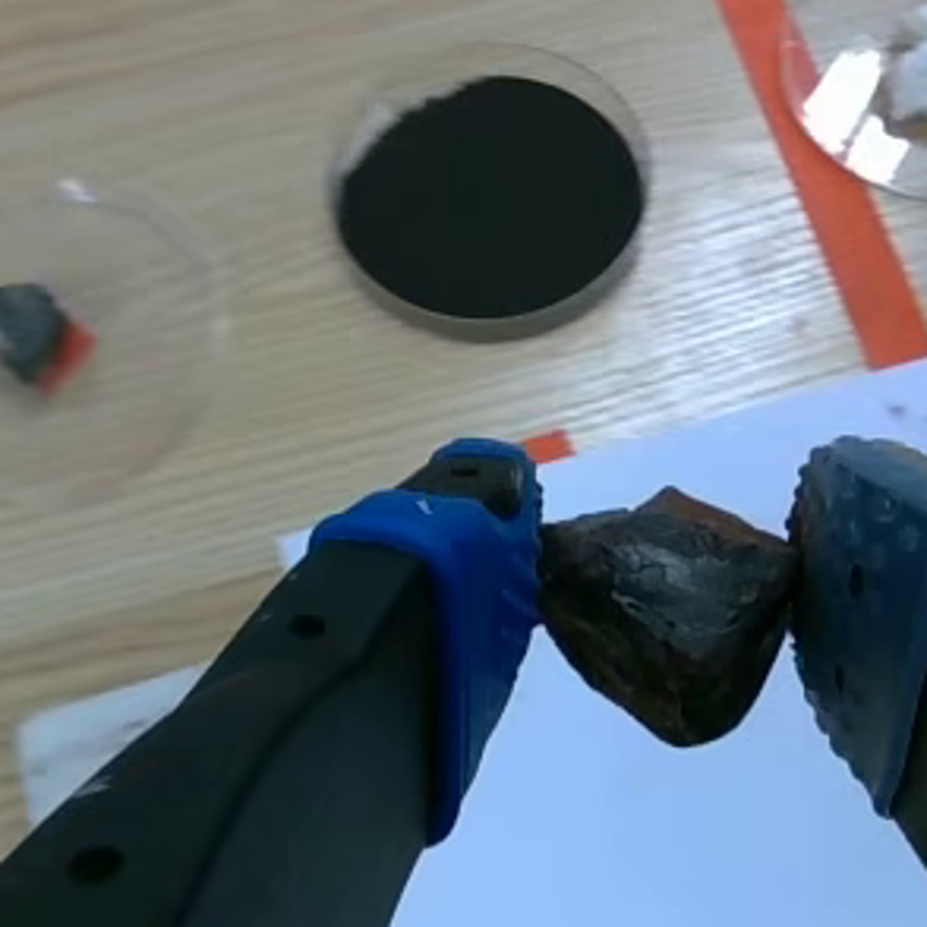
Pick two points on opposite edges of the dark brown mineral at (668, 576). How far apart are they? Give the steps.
Actual span ≈ 2.5 cm
Edges: (609, 694), (704, 505)
Apparent span = √((704 − 609)² + (694 − 505)²) = 212 px
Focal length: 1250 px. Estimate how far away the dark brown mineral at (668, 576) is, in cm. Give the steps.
Distance = focal length × actual span ÷ apparent span = 1250 × 2.5 ÷ 212 = 14.7 cm
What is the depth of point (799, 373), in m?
0.33
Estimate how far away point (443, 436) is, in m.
0.32
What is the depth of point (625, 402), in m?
0.33
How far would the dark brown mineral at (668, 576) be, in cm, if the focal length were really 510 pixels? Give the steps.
Distance = focal length × actual span ÷ apparent span = 510 × 2.5 ÷ 212 = 6.0 cm
